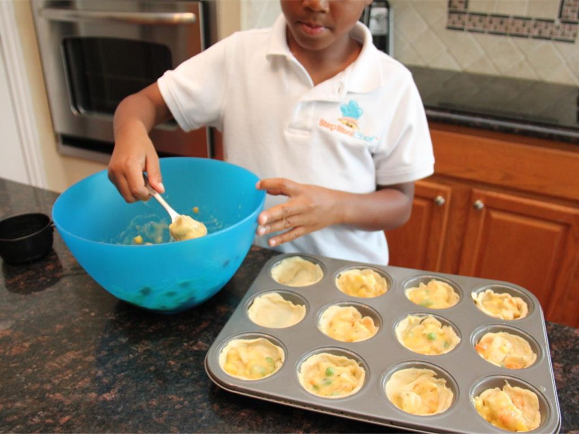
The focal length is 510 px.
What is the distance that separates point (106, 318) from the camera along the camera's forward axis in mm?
817

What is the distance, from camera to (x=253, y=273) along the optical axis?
3.09 ft

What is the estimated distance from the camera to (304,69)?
1061 millimetres

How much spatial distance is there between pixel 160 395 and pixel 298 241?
0.53 meters

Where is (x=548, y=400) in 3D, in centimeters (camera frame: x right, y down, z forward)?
(33, 23, 64)

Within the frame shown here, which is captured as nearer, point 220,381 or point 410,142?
point 220,381

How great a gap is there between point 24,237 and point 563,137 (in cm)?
146

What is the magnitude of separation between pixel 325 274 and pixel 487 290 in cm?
27

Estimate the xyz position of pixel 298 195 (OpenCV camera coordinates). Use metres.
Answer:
(0.02, -0.04, 0.89)

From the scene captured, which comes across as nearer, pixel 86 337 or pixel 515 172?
pixel 86 337

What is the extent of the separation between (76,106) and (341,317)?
1.85 metres

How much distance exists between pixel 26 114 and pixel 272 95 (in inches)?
64.8

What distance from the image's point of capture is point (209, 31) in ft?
5.93

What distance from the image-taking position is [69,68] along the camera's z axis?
2156 mm

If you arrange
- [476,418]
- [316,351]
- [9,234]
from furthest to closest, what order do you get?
[9,234], [316,351], [476,418]

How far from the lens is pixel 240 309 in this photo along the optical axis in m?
0.80

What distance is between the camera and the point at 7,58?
216 cm

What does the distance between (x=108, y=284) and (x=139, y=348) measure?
105mm

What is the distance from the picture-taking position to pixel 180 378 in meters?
0.70

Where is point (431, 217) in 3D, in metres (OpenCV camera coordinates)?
(0.51, 0.00, 1.86)

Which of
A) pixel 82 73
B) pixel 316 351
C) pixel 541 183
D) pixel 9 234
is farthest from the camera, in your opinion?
pixel 82 73

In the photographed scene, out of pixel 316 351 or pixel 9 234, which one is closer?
pixel 316 351

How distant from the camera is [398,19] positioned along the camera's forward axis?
2160 mm
